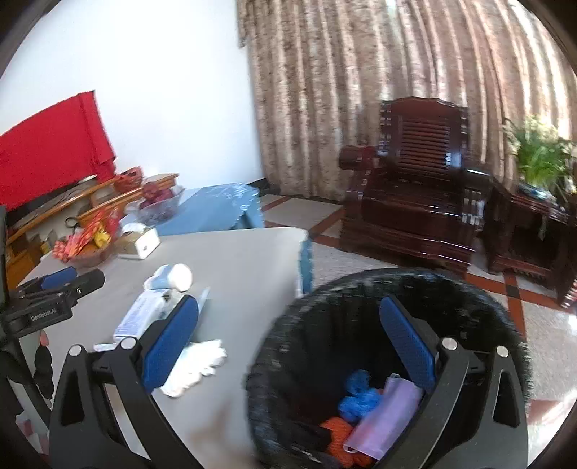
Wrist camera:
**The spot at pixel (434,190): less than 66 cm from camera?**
No

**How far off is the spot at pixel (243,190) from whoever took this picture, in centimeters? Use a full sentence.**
From where the picture was taken, the spot at pixel (243,190) is about 105.7 cm away.

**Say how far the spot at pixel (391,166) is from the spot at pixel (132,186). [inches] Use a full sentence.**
Taking depth into account, the spot at pixel (391,166) and the spot at pixel (132,186) are 72.3 in apart.

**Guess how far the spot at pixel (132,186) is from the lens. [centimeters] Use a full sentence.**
In camera coordinates, the spot at pixel (132,186) has a depth of 121.7 cm.

